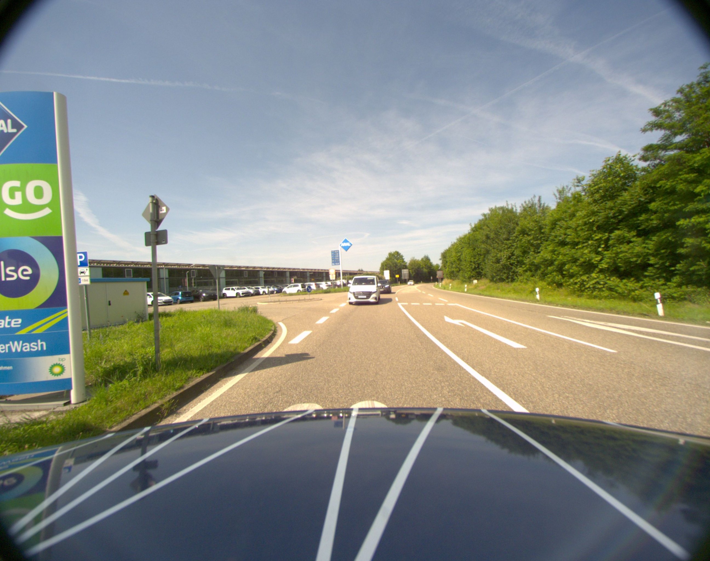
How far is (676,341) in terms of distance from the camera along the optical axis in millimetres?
6726

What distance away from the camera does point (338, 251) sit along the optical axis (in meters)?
38.3

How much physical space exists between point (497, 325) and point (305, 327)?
276 inches

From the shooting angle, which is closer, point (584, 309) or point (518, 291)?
point (584, 309)

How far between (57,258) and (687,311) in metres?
19.6

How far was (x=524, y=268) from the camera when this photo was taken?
84.3ft

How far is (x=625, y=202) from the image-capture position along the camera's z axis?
13994mm

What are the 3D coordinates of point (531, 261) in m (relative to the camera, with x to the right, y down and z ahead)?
(16.41, -2.01, 23.33)

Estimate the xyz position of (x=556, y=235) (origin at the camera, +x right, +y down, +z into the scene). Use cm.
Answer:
(1597, -379, 1994)

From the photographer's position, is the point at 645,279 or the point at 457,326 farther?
the point at 645,279

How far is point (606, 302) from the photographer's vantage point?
1439 cm

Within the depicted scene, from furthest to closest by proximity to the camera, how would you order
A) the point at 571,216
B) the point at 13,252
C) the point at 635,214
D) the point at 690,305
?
the point at 571,216 → the point at 635,214 → the point at 690,305 → the point at 13,252

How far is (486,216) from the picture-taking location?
106ft

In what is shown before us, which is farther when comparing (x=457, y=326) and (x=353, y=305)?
(x=353, y=305)

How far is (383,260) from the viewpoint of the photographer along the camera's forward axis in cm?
7918

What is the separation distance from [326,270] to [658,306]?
60676mm

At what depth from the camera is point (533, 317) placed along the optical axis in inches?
424

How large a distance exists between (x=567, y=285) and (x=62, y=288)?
24624 millimetres

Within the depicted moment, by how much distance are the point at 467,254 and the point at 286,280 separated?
119 feet

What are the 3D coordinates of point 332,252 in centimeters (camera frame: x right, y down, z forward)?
(-369, -471, 3840)

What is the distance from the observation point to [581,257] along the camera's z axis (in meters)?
16.4

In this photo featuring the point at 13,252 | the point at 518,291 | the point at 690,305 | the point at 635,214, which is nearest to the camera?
the point at 13,252

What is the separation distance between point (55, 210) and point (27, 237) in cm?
42
